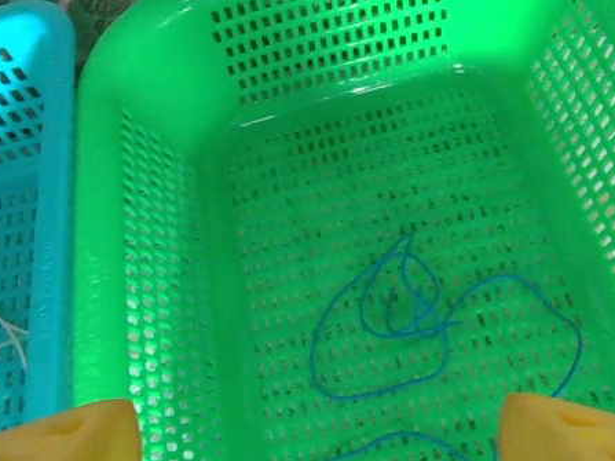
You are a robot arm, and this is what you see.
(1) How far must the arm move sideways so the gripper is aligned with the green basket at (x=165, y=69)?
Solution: Estimate: 3.2 inches to the left.
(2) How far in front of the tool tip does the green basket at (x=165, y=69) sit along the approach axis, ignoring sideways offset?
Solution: Close to 9.4 inches.
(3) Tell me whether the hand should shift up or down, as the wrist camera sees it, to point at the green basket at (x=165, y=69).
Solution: Go up.
